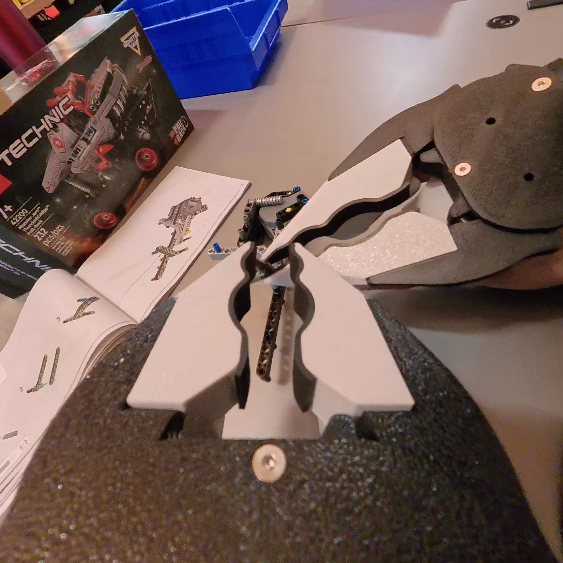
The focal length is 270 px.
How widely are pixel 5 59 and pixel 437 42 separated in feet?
1.95

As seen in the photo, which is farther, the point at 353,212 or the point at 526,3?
the point at 526,3

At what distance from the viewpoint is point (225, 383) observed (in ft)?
0.23

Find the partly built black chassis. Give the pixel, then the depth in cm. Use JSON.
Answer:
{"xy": [262, 211], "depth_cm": 24.9}

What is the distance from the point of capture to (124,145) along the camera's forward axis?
0.32 meters

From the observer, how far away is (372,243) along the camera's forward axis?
0.14 m

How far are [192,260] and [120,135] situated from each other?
17.9 cm

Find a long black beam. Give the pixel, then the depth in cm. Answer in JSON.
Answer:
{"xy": [270, 333], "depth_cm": 19.7}

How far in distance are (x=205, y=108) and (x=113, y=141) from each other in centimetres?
18.4

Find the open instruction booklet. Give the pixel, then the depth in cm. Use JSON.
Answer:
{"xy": [163, 231], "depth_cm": 31.1}

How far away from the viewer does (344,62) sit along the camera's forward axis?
0.40 meters

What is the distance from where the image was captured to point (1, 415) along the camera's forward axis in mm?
242

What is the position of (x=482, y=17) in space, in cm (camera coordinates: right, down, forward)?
(27.4, -36.2, 37.5)

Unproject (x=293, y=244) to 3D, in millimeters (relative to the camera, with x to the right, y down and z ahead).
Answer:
(6, -18, 132)

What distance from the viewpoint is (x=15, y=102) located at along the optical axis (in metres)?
0.23

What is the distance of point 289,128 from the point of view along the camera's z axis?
35.2cm

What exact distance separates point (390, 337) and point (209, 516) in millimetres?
62

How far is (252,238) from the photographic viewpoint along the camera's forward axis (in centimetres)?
24.2

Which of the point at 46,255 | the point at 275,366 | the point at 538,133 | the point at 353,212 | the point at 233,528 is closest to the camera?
the point at 233,528

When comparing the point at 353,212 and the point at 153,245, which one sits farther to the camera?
the point at 153,245
